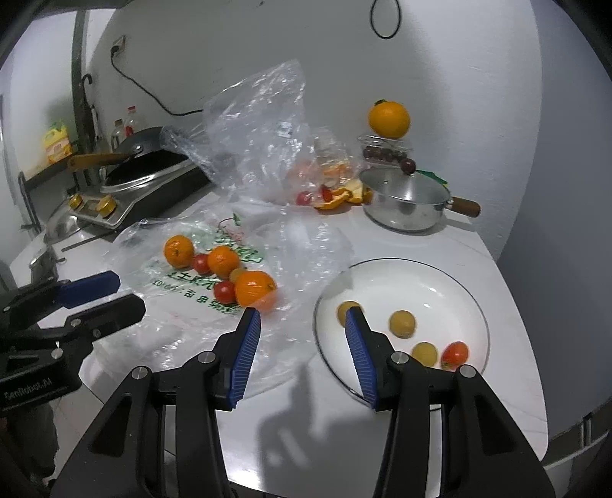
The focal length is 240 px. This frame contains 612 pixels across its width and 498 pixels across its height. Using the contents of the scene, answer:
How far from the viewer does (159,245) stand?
33.5cm

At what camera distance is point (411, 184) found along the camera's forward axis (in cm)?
37.6

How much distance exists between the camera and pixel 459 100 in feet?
1.416

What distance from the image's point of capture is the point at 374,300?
24.4 cm

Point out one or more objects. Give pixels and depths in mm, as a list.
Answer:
- plate (470, 302): 203 mm

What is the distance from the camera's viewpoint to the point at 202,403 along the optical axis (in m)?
0.054

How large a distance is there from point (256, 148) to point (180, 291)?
0.266 metres

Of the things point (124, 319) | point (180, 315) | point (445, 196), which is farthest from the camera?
point (445, 196)

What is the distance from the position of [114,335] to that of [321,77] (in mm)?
693

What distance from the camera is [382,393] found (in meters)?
0.063

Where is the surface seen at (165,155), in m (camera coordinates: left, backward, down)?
(0.325, -0.460, -0.225)

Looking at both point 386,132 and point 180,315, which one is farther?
point 386,132

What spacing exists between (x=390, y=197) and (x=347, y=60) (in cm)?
43.2

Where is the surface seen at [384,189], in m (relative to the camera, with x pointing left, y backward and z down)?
(-0.144, -0.389, -0.107)

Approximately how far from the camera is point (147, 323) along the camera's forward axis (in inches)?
8.78

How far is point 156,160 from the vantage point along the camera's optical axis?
0.445m

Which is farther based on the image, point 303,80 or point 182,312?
point 303,80

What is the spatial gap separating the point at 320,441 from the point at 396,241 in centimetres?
29.7
